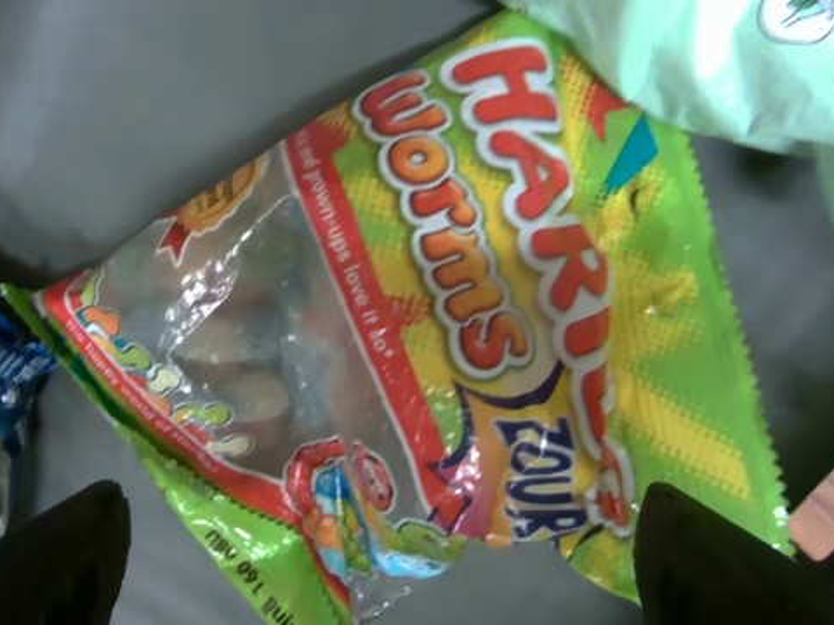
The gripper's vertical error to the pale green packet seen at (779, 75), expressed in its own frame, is 2.6 inches up.
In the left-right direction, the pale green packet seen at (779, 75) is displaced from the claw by 3.0 inches right.
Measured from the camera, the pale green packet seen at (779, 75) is 4.0 inches away.
